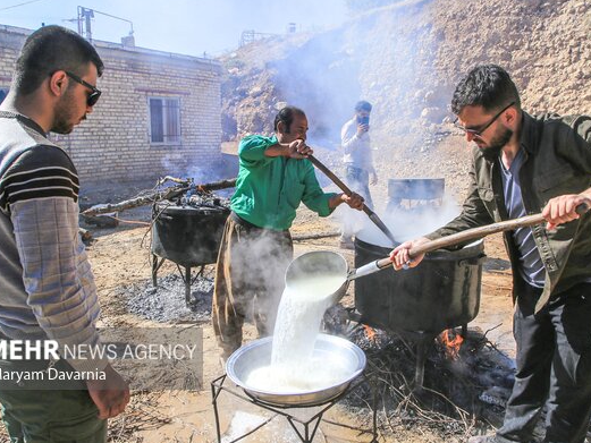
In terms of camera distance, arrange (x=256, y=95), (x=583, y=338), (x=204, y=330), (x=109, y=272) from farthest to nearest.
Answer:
(x=256, y=95) → (x=109, y=272) → (x=204, y=330) → (x=583, y=338)

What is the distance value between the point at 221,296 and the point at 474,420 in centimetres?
216

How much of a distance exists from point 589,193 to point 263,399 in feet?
5.85

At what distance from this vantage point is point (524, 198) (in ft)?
7.87

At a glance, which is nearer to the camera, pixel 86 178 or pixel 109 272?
pixel 109 272

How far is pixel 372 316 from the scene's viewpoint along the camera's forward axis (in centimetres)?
350

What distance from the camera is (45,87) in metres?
1.64

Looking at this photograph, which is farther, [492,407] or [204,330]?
[204,330]

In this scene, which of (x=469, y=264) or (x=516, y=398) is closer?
(x=516, y=398)

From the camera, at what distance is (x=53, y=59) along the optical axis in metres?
1.63

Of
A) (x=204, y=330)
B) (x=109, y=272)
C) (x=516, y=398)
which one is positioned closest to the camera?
(x=516, y=398)

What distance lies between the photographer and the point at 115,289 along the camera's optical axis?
5963mm

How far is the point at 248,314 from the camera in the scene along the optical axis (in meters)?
3.70

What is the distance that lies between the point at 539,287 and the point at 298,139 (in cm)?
192

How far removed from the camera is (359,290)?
361cm

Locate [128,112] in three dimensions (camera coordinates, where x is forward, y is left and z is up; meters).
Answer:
(13.44, 5.02, 3.28)

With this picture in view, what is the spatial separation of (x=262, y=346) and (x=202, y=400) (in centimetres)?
126

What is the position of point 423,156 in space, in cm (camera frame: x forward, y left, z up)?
(1464, -426, 215)

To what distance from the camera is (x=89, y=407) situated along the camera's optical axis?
67.9 inches

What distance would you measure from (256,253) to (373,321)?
1085 millimetres

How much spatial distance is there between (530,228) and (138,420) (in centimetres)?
302

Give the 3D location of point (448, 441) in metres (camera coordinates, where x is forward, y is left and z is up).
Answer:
(3.04, -1.06, -1.52)

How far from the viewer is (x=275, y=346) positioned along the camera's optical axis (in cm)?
266
